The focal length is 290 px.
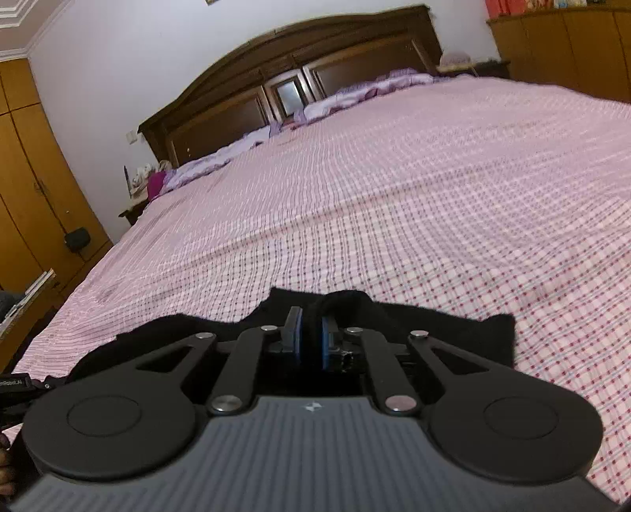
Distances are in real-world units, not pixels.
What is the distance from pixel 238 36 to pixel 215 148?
2.629 ft

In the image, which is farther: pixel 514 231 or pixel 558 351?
pixel 514 231

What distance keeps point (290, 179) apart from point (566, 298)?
485mm

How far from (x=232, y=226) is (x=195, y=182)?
0.969 metres

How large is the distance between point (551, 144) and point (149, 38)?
2400mm

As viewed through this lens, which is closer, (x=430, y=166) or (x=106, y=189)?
(x=430, y=166)

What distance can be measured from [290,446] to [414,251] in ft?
0.599

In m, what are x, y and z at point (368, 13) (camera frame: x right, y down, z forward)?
(0.338, -1.511, 1.449)

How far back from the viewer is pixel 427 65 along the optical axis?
5.010 ft

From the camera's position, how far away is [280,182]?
0.554 m

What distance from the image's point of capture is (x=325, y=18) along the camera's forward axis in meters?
1.466

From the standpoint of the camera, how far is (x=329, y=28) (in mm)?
1506

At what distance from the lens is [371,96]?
1194 mm

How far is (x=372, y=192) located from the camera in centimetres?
31.6

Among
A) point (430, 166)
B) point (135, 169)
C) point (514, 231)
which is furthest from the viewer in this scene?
point (135, 169)

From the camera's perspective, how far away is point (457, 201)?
0.242m

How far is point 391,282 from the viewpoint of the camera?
193 mm

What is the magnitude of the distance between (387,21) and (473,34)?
26.60 inches

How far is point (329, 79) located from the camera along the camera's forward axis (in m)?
1.620

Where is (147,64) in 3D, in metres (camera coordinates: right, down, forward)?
(-1.236, -1.342, 1.598)

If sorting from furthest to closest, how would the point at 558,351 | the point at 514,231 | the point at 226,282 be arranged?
1. the point at 226,282
2. the point at 514,231
3. the point at 558,351

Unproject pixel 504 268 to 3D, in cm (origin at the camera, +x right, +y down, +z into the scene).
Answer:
(11.7, 1.3, 15.8)
